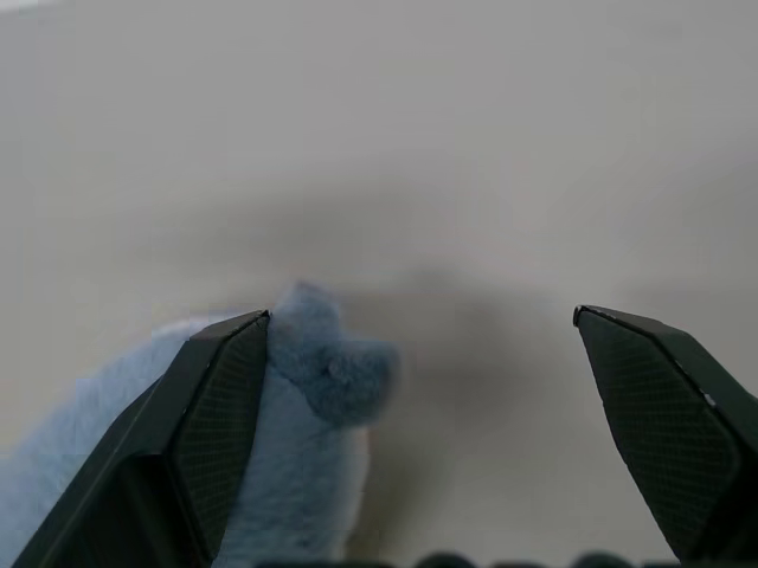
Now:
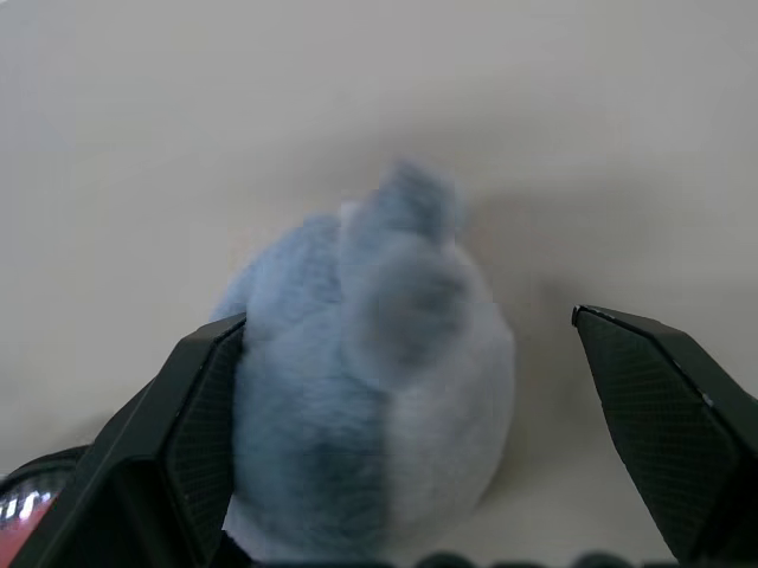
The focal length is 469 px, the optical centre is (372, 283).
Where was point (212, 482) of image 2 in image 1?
on the gripper
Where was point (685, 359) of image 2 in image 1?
on the gripper
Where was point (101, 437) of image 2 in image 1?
on the gripper
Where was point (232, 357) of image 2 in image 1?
on the gripper
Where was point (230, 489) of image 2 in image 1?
on the gripper
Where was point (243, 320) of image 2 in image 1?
on the gripper
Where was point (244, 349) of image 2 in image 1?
on the gripper
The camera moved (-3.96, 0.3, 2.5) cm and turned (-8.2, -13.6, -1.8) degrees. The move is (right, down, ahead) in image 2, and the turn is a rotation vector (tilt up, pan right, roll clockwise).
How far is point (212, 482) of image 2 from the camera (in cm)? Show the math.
Match in image 1: it moves with the camera, so can't triangulate
Estimated depth ~ 6.9 cm
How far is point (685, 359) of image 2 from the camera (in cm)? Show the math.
Match in image 1: it moves with the camera, so can't triangulate
Estimated depth ~ 7.2 cm
